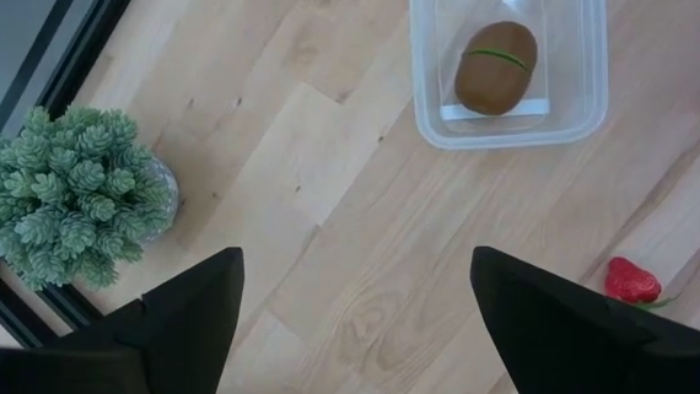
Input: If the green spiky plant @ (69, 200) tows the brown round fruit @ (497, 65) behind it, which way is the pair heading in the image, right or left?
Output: left
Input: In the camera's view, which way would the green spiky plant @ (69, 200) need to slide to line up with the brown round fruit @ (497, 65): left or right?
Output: right
